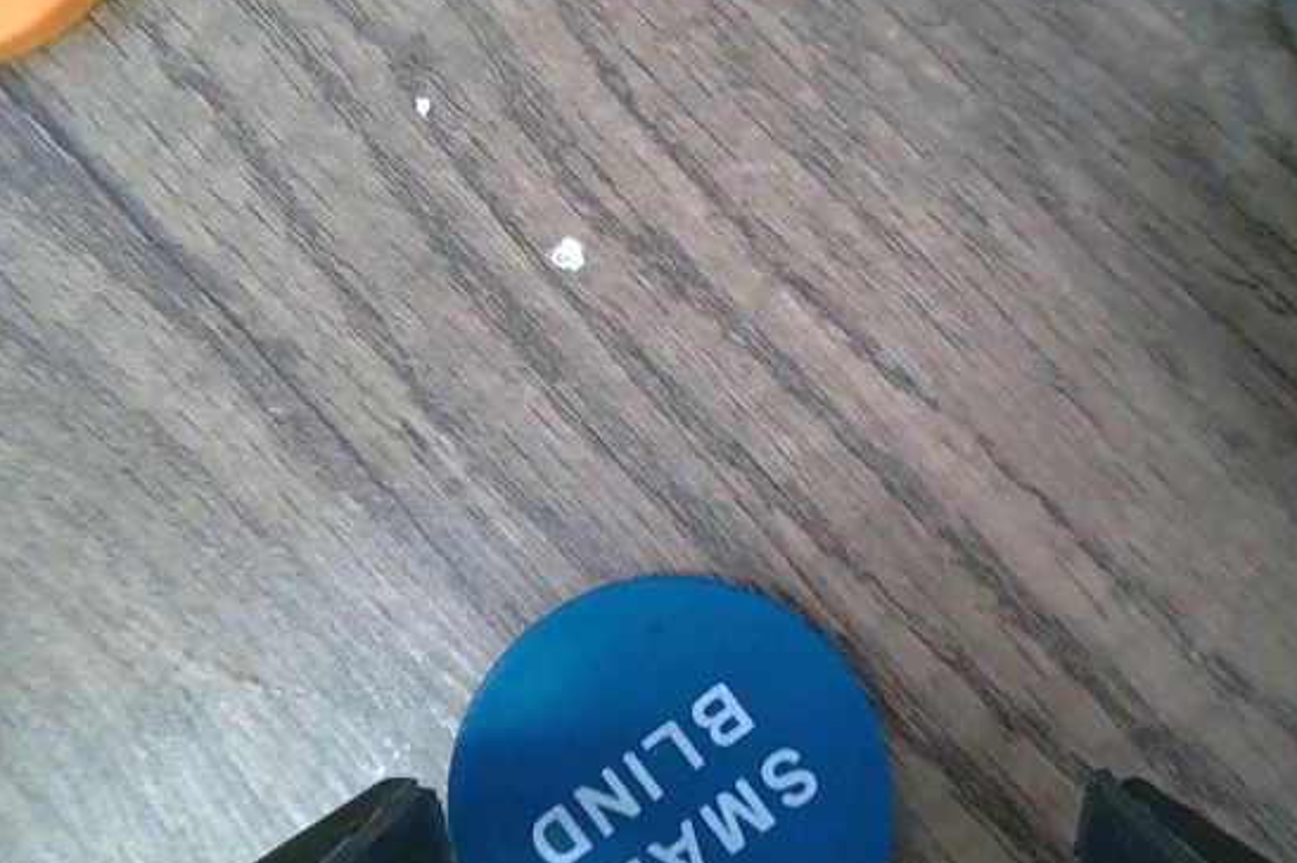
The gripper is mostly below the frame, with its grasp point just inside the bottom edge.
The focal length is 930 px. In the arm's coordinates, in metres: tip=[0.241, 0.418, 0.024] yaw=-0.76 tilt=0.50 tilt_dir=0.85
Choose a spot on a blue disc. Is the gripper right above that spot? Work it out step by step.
Blue disc: at (669, 802)
Where the gripper would land: (762, 830)
Gap right in the image ≈ -0.010 m
Gap up in the image ≈ 0.002 m
Image right, in the arm's axes = (cos(yaw), sin(yaw)) = (cos(-0.76), sin(-0.76)) = (0.725, -0.689)
Image up, in the arm's axes = (-sin(yaw), cos(yaw)) = (0.689, 0.725)
Move = gap right · image right + gap up · image up = -0.010 · (0.725, -0.689) + 0.002 · (0.689, 0.725) = (-0.006, 0.008) m
Goal = tip + move = (0.241, 0.418) + (-0.006, 0.008) = (0.235, 0.426) m
Length of the move = √((-0.006)² + 0.008²) = 0.010 m
Lined up (within 0.02 m)? 0.010 < 0.02, so yes
